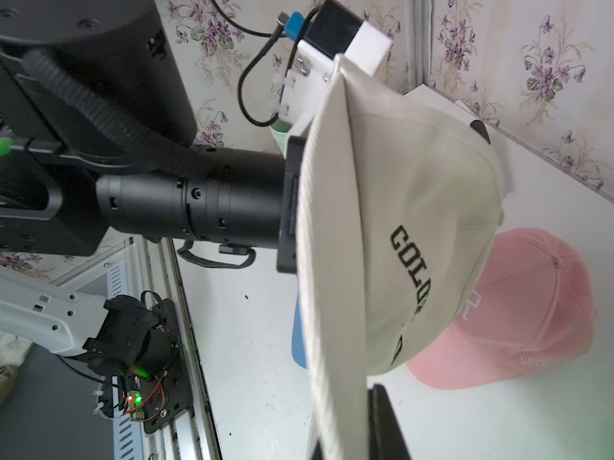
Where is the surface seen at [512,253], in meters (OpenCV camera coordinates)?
(0.257, 0.027, 0.345)

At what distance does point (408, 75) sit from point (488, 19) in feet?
0.830

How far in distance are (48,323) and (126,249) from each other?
35.8 cm

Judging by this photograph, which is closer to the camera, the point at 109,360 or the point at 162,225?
the point at 162,225

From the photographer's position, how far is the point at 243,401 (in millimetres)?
475

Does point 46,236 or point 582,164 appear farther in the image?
point 582,164

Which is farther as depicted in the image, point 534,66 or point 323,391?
point 534,66

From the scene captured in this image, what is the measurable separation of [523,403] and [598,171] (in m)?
0.408

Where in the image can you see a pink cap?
(523,304)

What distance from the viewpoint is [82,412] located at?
55.2 cm

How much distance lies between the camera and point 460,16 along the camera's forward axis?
606 mm

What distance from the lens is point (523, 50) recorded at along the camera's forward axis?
20.05 inches

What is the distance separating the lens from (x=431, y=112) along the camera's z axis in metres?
0.119

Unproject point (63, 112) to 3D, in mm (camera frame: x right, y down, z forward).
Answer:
(-96, -44, 140)

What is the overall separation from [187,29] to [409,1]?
475mm

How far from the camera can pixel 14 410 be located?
0.594m

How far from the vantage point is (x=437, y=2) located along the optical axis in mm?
649

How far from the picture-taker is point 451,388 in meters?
0.382
